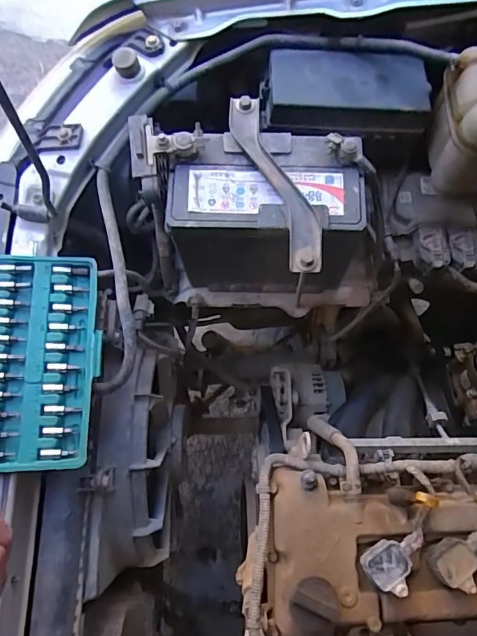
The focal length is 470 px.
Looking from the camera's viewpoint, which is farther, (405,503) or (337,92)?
(337,92)

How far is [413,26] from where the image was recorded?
61.7cm

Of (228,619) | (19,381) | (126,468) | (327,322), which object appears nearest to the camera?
(19,381)

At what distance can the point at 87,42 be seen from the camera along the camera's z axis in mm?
645

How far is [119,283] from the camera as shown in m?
0.546

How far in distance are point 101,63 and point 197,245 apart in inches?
10.76

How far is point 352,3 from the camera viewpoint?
0.603 m

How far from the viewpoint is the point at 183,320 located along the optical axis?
842 millimetres

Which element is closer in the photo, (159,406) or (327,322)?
(159,406)

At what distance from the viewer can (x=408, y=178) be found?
0.706 metres

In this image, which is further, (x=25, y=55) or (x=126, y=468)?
(x=25, y=55)

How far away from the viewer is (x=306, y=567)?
518 millimetres

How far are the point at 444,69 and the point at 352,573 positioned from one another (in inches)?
25.11

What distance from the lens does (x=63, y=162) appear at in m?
0.581

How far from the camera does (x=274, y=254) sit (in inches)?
23.62

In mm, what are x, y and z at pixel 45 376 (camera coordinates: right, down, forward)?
(-202, 64, 507)

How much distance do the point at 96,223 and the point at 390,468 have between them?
50.3 cm

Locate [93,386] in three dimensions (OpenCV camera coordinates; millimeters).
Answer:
(-161, 80, 534)

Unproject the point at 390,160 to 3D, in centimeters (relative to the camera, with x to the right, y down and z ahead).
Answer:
(22.8, -23.1, 69.4)

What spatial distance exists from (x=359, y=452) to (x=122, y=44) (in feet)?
1.988

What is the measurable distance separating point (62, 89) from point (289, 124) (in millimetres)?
288

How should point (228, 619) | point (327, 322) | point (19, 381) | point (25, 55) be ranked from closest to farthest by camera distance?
1. point (19, 381)
2. point (327, 322)
3. point (228, 619)
4. point (25, 55)

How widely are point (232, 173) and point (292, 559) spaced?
45.1cm
